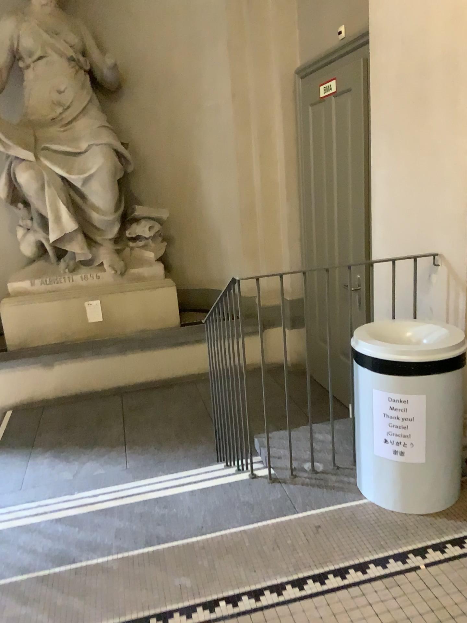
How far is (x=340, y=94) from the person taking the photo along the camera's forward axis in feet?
12.0

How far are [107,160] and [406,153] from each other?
2955mm

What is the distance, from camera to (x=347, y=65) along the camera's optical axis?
11.4ft

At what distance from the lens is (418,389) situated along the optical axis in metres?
2.03

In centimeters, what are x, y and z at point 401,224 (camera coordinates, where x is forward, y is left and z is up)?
(268, -86, 44)

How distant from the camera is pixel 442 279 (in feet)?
7.85

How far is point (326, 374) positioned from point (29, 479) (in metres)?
2.46

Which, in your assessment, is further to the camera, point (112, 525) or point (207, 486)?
point (207, 486)

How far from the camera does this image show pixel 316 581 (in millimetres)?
1845

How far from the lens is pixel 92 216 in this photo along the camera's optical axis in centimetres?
473

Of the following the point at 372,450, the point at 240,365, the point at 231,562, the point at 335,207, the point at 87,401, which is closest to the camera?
the point at 231,562

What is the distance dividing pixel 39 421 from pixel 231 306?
2759mm

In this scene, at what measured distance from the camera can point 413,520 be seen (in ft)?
6.98

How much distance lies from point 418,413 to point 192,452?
204 centimetres

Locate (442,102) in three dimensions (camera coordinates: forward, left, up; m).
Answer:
(2.21, -0.89, 0.88)

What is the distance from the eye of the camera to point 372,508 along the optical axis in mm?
2227

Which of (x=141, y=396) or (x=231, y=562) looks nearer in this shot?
(x=231, y=562)

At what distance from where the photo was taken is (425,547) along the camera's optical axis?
6.43ft

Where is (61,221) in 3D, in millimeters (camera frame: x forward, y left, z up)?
(4699, 1573, 798)

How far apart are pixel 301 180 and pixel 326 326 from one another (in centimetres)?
128

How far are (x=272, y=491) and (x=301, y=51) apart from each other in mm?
3595

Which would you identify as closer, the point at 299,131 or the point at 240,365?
the point at 240,365

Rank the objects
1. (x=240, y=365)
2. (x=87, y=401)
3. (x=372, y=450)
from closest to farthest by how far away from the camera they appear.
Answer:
(x=372, y=450) < (x=240, y=365) < (x=87, y=401)
